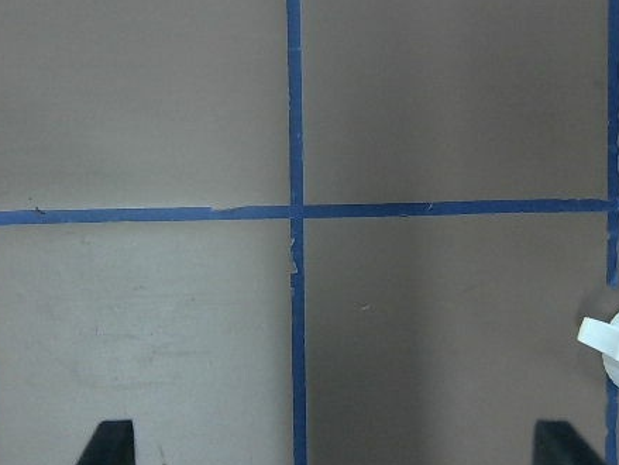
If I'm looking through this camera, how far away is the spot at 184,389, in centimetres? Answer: About 49.3 cm
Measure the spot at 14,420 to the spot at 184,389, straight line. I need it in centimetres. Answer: About 12.8 cm
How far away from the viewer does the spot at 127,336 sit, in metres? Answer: About 0.486 m
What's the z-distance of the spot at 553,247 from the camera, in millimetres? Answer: About 503 mm
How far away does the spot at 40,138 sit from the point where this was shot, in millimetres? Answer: About 469 mm
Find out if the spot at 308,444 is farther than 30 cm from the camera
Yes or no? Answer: Yes
